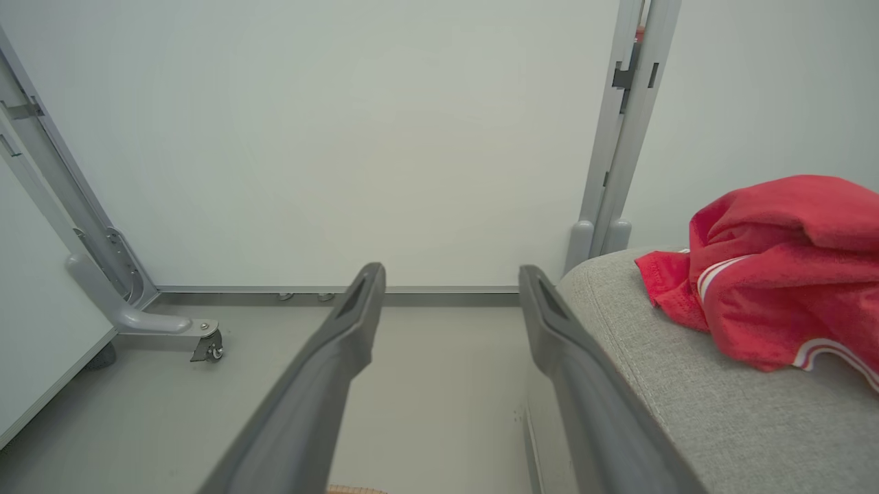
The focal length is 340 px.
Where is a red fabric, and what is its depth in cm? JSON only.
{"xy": [779, 263], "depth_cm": 20.9}
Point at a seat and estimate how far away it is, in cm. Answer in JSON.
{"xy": [773, 433], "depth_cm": 19.4}
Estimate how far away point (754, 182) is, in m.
0.569
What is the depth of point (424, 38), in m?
0.491
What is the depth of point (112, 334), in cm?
66.3
